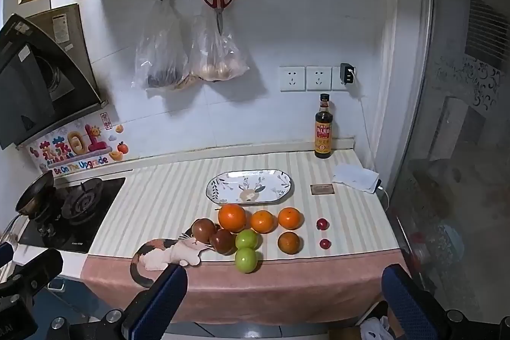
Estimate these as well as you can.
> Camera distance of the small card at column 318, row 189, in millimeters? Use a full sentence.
The small card at column 318, row 189 has a depth from the camera of 760 millimeters.
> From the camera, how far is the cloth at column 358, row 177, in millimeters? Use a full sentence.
The range from the camera to the cloth at column 358, row 177 is 761 millimeters.
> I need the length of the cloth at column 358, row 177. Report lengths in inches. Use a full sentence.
Taking its longest dimension, the cloth at column 358, row 177 measures about 6.1 inches.
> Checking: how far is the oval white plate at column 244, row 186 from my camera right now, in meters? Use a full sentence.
The oval white plate at column 244, row 186 appears at a camera distance of 0.777 meters.
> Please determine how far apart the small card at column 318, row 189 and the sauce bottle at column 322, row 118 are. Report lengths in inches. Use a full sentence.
Going straight from the small card at column 318, row 189 to the sauce bottle at column 322, row 118 covers 9.8 inches.
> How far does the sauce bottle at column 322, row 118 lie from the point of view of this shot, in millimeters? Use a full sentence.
The distance from the camera to the sauce bottle at column 322, row 118 is 771 millimeters.
